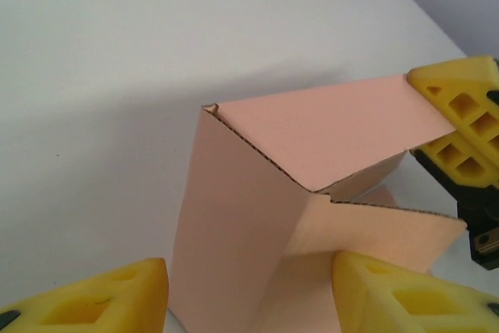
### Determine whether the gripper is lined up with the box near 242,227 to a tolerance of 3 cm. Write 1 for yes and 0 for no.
1

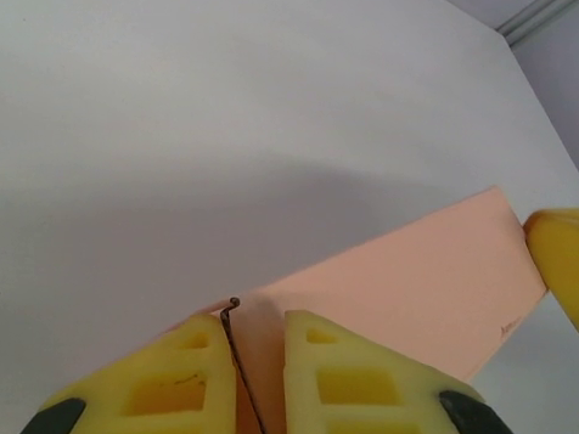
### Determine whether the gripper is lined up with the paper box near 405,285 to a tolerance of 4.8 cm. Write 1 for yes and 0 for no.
1

